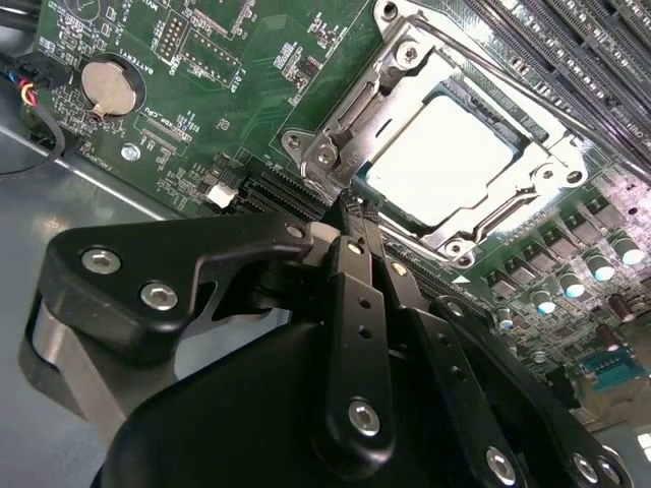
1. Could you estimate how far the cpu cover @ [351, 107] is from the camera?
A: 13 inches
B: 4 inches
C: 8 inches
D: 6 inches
D
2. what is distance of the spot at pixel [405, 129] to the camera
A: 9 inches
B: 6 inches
B
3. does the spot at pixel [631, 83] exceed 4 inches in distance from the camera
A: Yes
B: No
A
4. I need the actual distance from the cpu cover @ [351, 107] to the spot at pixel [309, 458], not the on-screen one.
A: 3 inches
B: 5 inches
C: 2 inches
B
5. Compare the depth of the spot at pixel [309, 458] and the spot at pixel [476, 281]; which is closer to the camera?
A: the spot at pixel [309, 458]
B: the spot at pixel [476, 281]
A
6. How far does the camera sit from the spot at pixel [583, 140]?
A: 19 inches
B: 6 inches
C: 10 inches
B
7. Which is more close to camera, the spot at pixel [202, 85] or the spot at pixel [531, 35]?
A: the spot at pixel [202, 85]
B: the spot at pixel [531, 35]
B
